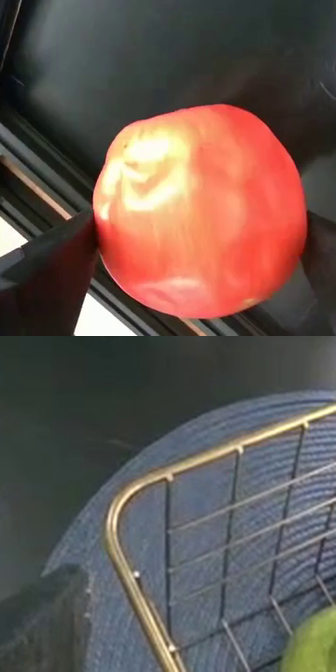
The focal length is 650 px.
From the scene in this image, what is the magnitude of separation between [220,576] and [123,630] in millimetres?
56

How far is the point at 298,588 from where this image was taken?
0.34 metres

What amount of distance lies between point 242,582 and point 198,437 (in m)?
0.09

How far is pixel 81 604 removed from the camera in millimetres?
100

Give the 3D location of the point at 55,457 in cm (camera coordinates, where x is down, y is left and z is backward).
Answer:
(-2.5, 6.0, -36.3)

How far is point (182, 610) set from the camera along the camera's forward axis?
1.073 feet

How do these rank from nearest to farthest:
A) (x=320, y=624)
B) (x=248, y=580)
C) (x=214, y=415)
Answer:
(x=320, y=624)
(x=248, y=580)
(x=214, y=415)

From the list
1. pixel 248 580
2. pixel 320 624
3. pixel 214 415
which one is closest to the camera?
pixel 320 624

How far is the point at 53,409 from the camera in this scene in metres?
0.38

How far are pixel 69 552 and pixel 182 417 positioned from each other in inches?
4.09

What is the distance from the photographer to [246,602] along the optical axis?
1.084ft

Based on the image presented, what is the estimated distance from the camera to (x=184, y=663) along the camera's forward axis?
0.32 metres

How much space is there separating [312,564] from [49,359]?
0.19 metres

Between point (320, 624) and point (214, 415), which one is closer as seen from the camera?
point (320, 624)

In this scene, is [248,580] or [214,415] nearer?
[248,580]

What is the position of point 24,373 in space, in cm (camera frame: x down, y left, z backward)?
(-7.6, 8.1, -38.7)

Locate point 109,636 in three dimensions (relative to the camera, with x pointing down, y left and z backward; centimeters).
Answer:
(6.3, 2.7, -31.8)

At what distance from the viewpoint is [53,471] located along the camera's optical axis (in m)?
0.36

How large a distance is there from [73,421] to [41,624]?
11.72 inches

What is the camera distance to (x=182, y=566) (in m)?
0.32

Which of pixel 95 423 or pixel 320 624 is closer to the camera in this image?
pixel 320 624

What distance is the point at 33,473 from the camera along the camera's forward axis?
0.36 m

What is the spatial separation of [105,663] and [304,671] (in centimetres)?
10.1
